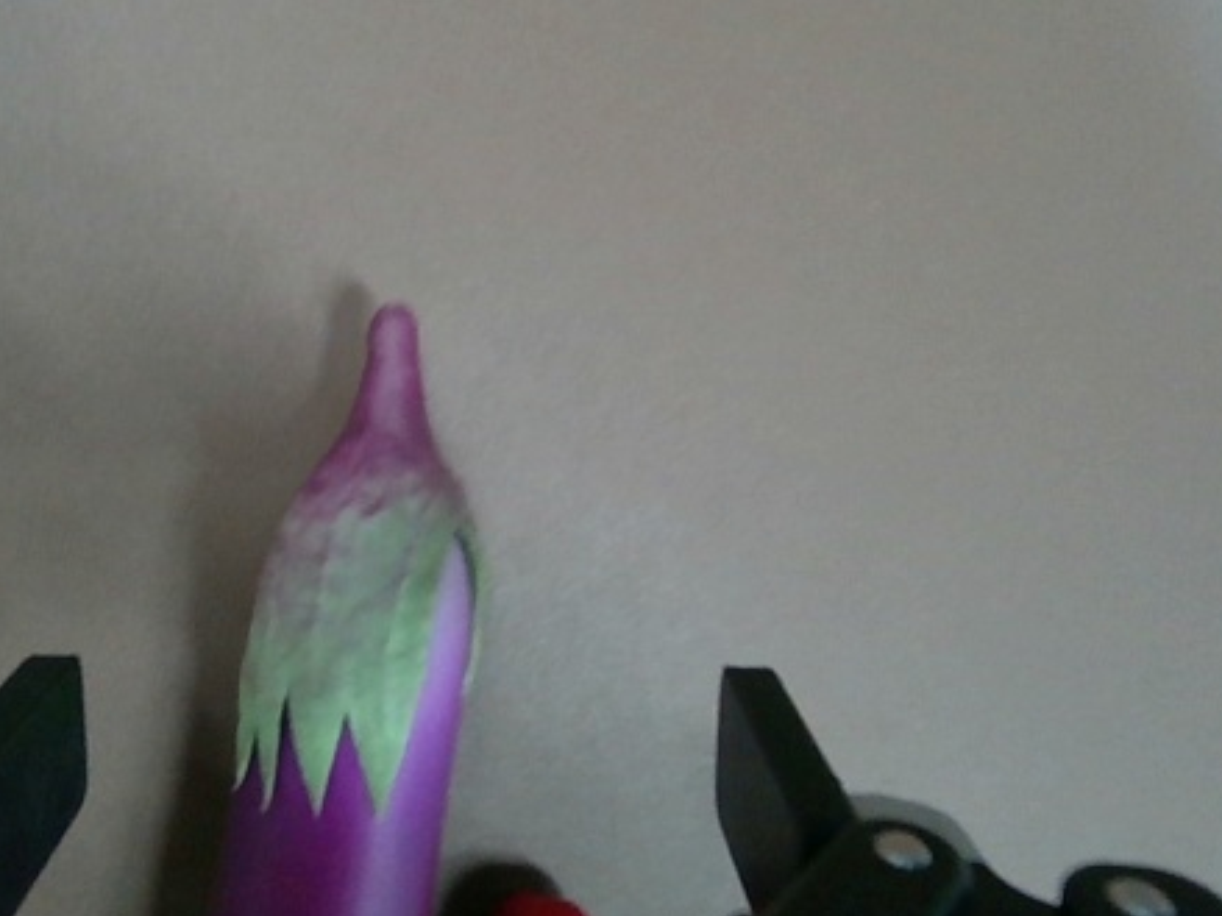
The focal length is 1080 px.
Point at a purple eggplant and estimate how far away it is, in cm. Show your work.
Position in the image: (360, 650)
Edge pixels: (250, 633), (468, 666)
Size in pixels = sqrt((468 - 250)^2 + (666 - 633)^2) = 220 px
Real size: about 3.4 cm
Distance from the camera = focal length * real size / size in pixels = 1080 * 3.4 / 220 = 16.7 cm
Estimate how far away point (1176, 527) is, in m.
0.255
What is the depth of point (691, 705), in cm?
21.9
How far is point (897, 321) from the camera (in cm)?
22.8
